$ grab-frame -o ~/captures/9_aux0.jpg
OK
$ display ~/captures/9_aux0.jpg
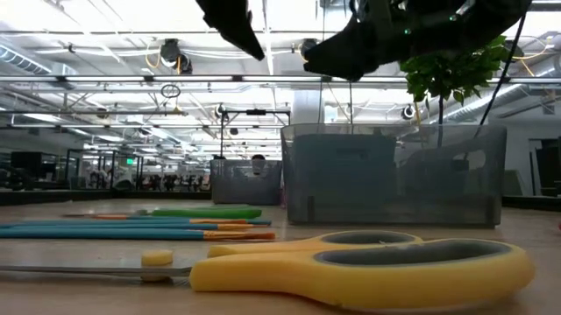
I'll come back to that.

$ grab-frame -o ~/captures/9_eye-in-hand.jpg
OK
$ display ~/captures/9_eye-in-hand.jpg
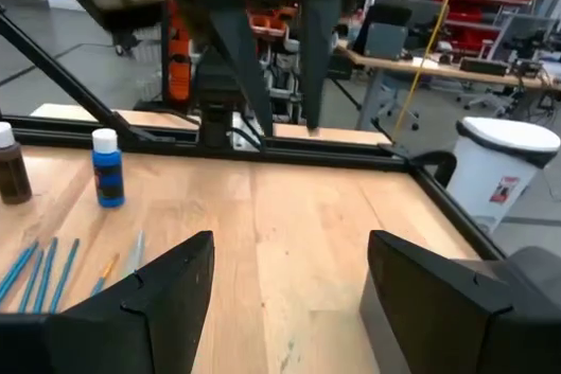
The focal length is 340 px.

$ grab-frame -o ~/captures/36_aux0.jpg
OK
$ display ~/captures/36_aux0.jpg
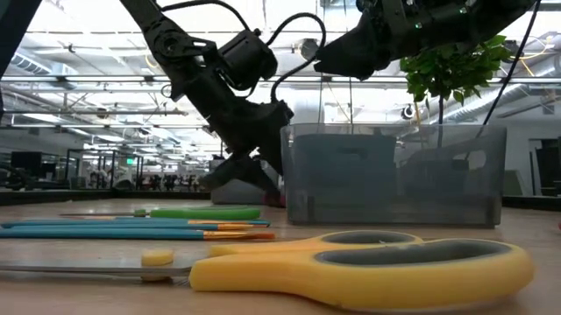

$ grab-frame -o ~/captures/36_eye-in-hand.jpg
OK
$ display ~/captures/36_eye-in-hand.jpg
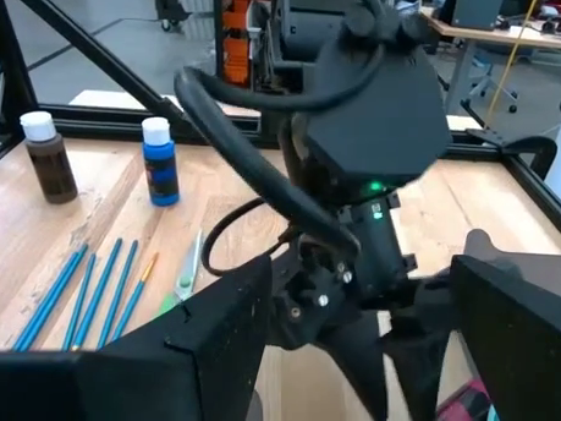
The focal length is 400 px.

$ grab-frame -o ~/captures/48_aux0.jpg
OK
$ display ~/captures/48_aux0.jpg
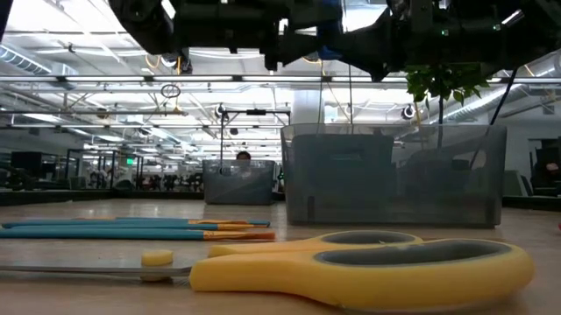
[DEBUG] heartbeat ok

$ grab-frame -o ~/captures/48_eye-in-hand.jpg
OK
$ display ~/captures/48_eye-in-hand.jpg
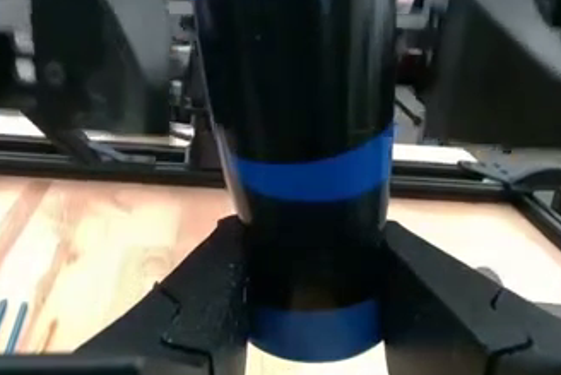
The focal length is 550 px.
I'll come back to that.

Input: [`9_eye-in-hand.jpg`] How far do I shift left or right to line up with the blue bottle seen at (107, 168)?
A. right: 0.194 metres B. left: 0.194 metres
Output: B
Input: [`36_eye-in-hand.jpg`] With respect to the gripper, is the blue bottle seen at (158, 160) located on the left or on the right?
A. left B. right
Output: A
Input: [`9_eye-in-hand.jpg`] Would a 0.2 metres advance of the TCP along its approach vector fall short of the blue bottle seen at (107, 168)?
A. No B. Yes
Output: B
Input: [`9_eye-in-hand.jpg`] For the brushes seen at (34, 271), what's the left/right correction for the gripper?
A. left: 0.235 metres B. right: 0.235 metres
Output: A
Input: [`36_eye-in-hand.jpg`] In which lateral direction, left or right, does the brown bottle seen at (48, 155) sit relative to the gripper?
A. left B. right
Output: A
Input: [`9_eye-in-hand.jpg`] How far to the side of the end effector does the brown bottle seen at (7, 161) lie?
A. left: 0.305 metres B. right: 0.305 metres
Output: A
